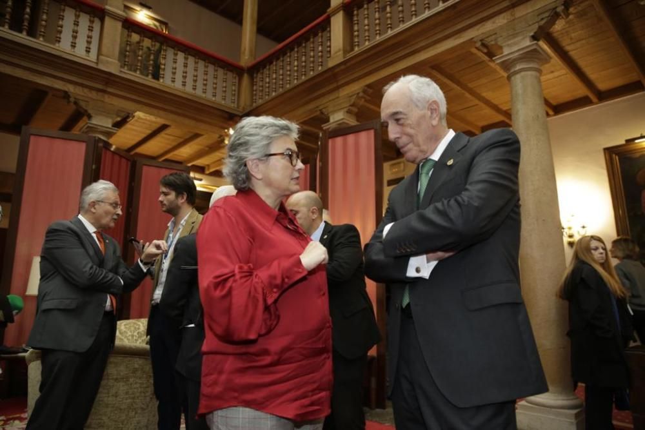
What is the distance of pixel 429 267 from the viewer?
1229mm

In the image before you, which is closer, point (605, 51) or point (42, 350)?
point (42, 350)

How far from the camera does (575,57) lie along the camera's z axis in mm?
6086

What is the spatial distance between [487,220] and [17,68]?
7484 millimetres

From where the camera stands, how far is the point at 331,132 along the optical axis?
5688 mm

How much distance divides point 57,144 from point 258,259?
5418 mm

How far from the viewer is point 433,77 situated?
21.4 ft

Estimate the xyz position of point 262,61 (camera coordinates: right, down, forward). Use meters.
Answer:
(-1.22, -3.15, 8.57)

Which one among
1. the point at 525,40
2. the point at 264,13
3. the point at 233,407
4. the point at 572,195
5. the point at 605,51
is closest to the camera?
the point at 233,407

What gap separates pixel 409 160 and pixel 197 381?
1.37 meters

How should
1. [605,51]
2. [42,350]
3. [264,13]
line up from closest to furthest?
[42,350] → [605,51] → [264,13]

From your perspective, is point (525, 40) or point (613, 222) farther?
point (613, 222)

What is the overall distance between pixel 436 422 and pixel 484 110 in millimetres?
7504

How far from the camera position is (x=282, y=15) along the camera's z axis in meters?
11.6

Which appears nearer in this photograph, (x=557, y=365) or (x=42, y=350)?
(x=42, y=350)

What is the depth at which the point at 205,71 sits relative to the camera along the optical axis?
841 centimetres

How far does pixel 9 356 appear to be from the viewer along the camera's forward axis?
13.0ft

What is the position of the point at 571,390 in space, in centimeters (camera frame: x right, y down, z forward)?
(229, 162, 384)

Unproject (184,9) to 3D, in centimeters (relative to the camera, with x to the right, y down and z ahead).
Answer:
(-357, -531, 1083)

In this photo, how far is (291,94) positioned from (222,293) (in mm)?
6945

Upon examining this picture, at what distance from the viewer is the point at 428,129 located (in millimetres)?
1428

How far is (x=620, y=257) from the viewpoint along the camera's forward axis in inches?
204

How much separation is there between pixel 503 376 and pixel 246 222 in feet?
2.67
